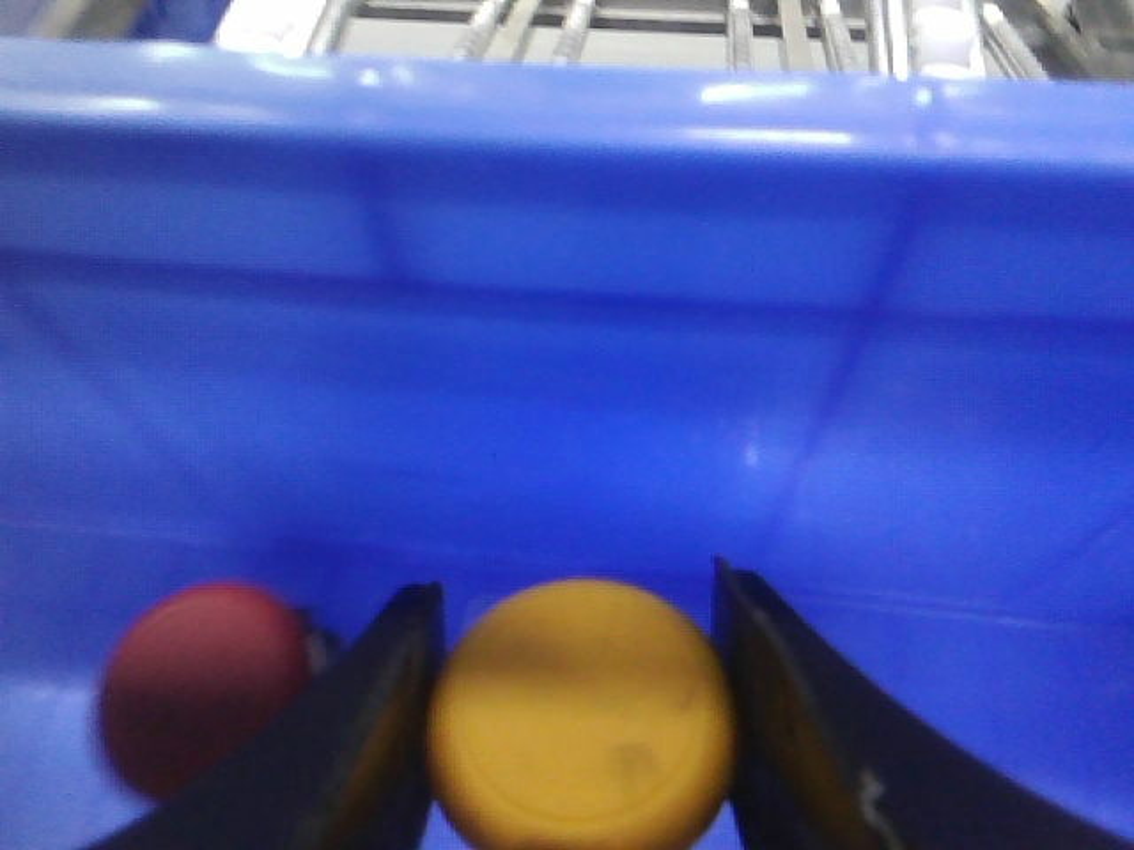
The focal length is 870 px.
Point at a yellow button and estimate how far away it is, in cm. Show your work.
Position in the image: (583, 714)
Endpoints: (431, 714), (732, 714)
Size in pixels = 732 - 431 = 301 px
Physical size ≈ 3.3 cm
Depth = focal length * physical size / size in pixels = 870 * 3.3 / 301 = 9.5 cm
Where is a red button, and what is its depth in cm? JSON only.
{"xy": [201, 684], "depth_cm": 15.3}
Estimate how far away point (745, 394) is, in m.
0.15
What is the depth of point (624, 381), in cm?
15.3
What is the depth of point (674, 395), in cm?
15.5
